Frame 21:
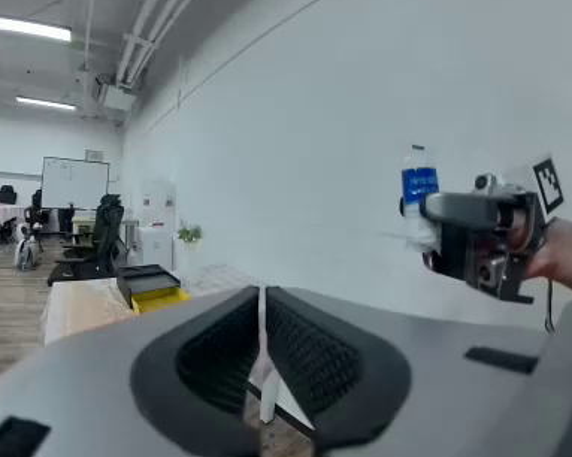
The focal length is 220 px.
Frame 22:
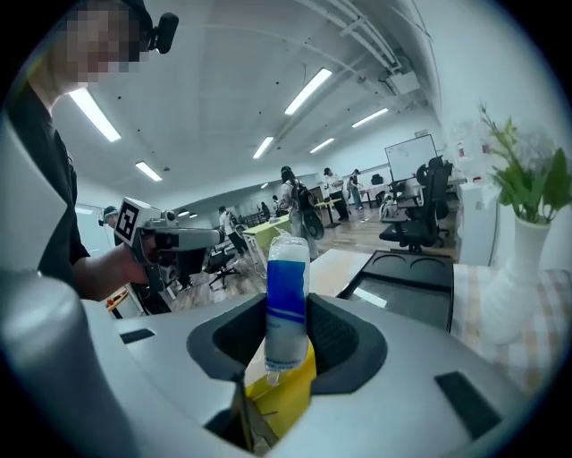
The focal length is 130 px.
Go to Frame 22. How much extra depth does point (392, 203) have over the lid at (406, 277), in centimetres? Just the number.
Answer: 368
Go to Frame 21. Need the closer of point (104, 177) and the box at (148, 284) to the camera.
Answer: box at (148, 284)
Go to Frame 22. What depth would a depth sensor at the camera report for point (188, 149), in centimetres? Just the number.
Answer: 330
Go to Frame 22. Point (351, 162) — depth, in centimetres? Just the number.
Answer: 512
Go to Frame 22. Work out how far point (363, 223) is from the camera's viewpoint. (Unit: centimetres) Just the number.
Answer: 316
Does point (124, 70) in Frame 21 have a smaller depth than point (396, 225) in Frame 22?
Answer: no
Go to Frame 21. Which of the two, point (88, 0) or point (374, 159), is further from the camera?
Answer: point (88, 0)
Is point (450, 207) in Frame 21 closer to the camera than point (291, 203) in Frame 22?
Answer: yes
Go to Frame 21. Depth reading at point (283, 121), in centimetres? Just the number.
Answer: 102
